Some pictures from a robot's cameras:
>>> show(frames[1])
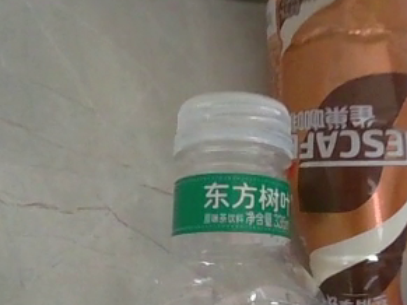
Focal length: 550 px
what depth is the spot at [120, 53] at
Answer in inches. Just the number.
8.7
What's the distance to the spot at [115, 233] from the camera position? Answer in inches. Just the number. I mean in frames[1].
7.9
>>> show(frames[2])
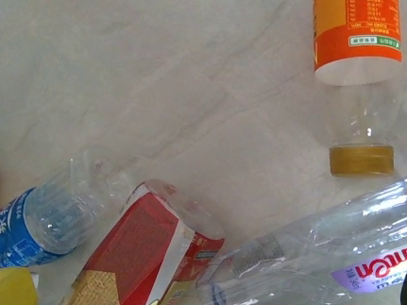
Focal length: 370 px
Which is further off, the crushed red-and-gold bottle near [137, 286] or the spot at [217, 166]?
spot at [217, 166]
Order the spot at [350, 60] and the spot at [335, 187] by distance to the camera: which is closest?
spot at [350, 60]
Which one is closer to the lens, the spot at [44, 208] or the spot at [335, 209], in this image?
spot at [335, 209]
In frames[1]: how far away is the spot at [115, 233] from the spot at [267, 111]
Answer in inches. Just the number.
2.8
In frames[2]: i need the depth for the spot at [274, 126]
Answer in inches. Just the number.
11.8
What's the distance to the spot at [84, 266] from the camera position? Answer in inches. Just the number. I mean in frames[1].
7.7
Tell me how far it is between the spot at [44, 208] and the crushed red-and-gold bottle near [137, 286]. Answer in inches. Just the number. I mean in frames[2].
4.0
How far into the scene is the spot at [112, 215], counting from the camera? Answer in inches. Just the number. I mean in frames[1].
8.0
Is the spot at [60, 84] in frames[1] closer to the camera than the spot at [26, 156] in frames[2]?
Yes.
